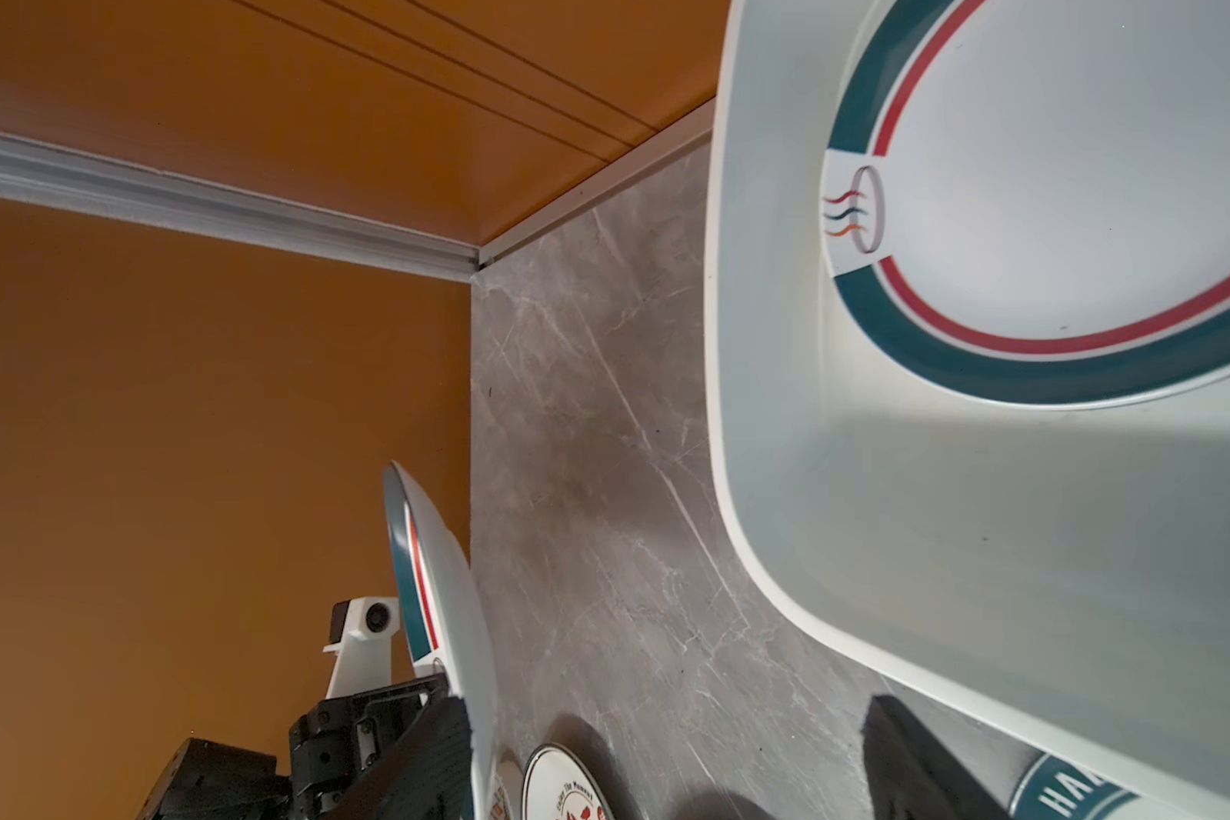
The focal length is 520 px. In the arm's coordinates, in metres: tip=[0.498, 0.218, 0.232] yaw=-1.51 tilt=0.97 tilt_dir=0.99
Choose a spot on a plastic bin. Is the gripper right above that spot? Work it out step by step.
Plastic bin: pixel (982, 579)
Going straight down, the gripper lands at: (1015, 564)
Gap right in the picture ≈ -0.013 m
Gap up in the picture ≈ -0.008 m
Picture right, in the arm's axes = (cos(yaw), sin(yaw)) = (cos(-1.51), sin(-1.51)) = (0.061, -0.998)
Picture up, in the arm's axes = (-sin(yaw), cos(yaw)) = (0.998, 0.061)
Move = gap right × picture right + gap up × picture up = -0.013 × (0.061, -0.998) + (-0.008) × (0.998, 0.061) = (-0.009, 0.012) m
Goal = tip + move = (0.498, 0.218) + (-0.009, 0.012) = (0.489, 0.230) m
Length of the move = √((-0.009)² + 0.012²) = 0.015 m
Lined up (within 0.02 m)? 0.015 < 0.02, so yes
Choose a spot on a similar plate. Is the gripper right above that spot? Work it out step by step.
Similar plate: pixel (1142, 165)
Going straight down, the gripper lands at: (1015, 564)
Gap right in the picture ≈ 0.050 m
Gap up in the picture ≈ 0.142 m
Picture right, in the arm's axes = (cos(yaw), sin(yaw)) = (cos(-1.51), sin(-1.51)) = (0.061, -0.998)
Picture up, in the arm's axes = (-sin(yaw), cos(yaw)) = (0.998, 0.061)
Move = gap right × picture right + gap up × picture up = 0.050 × (0.061, -0.998) + 0.142 × (0.998, 0.061) = (0.145, -0.041) m
Goal = tip + move = (0.498, 0.218) + (0.145, -0.041) = (0.643, 0.177) m
Length of the move = √(0.145² + (-0.041)²) = 0.151 m
Lined up (within 0.02 m)? 0.151 ≥ 0.02, so no
